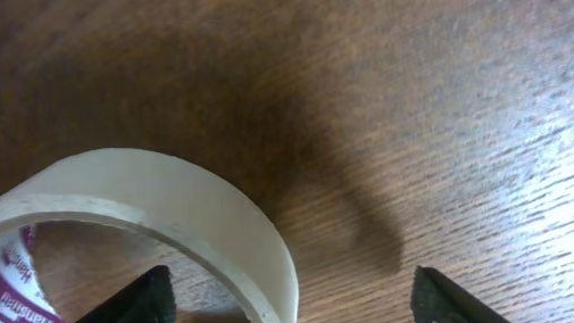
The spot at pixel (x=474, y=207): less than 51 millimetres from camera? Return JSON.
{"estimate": false}
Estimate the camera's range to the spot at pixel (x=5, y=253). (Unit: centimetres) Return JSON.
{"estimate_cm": 11}
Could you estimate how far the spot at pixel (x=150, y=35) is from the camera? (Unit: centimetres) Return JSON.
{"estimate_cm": 9}
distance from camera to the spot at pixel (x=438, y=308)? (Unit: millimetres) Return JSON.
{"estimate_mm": 80}
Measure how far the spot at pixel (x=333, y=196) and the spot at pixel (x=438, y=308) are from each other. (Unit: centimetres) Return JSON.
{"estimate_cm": 4}
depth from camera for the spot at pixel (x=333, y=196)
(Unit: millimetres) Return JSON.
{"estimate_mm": 100}
